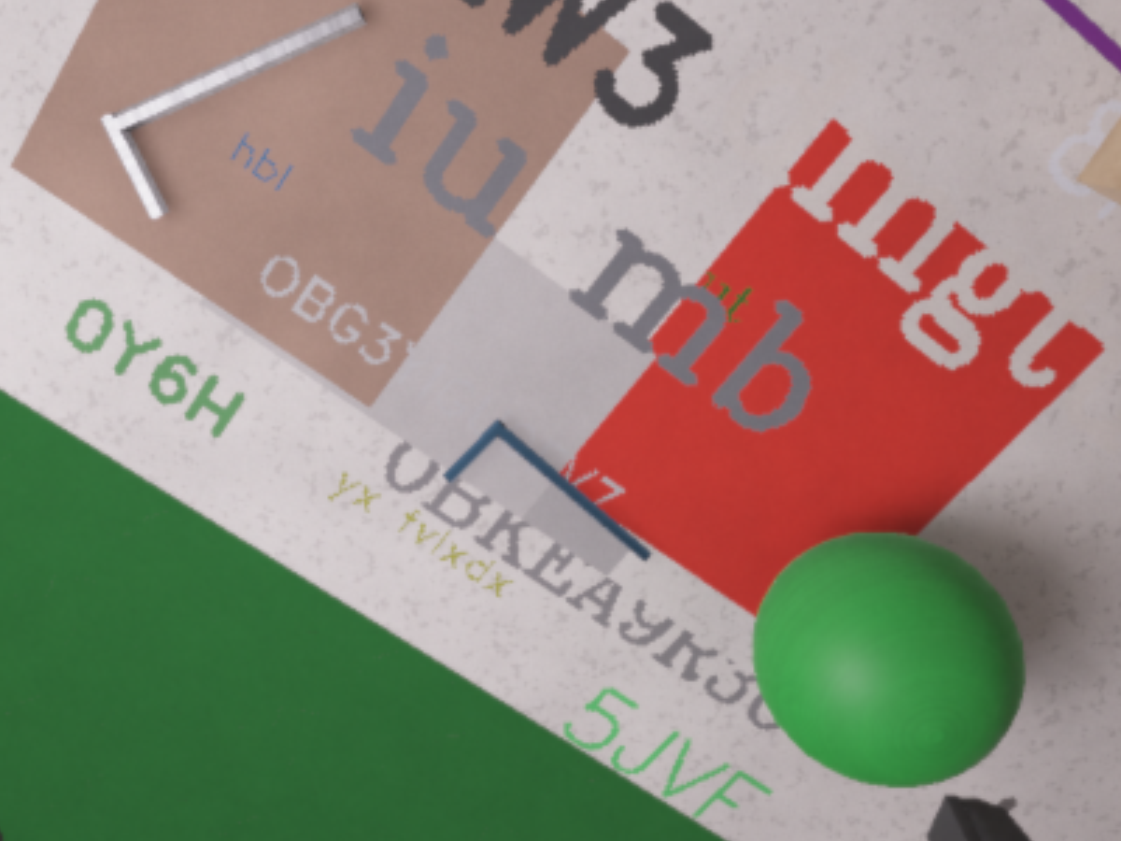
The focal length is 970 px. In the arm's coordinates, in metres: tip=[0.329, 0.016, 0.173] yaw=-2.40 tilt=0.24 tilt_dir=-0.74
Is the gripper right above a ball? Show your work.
Ball: at (889, 660)
Where the gripper would land: (474, 375)
Gap right in the picture ≈ 0.088 m
Gap up in the picture ≈ -0.046 m
Picture right, in the arm's axes = (cos(yaw), sin(yaw)) = (cos(-2.40), sin(-2.40)) = (-0.737, -0.675)
Picture up, in the arm's axes = (-sin(yaw), cos(yaw)) = (0.675, -0.737)
Move = gap right · picture right + gap up · picture up = 0.088 · (-0.737, -0.675) + (-0.046) · (0.675, -0.737) = (-0.096, -0.025) m
Target = tip + move = (0.329, 0.016) + (-0.096, -0.025) = (0.233, -0.009) m
Distance to move = √((-0.096)² + (-0.025)²) = 0.099 m
Lined up (within 0.02 m)? 0.099 ≥ 0.02, so no
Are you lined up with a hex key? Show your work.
Hex key: at (550, 475)
Where the gripper would land: (474, 375)
Gap right in the picture ≈ 0.020 m
Gap up in the picture ≈ -0.026 m
Picture right, in the arm's axes = (cos(yaw), sin(yaw)) = (cos(-2.40), sin(-2.40)) = (-0.737, -0.675)
Picture up, in the arm's axes = (-sin(yaw), cos(yaw)) = (0.675, -0.737)
Move = gap right · picture right + gap up · picture up = 0.020 · (-0.737, -0.675) + (-0.026) · (0.675, -0.737) = (-0.032, 0.006) m
Target = tip + move = (0.329, 0.016) + (-0.032, 0.006) = (0.297, 0.022) m
Distance to move = √((-0.032)² + 0.006²) = 0.033 m
Lined up (within 0.02 m)? 0.033 ≥ 0.02, so no
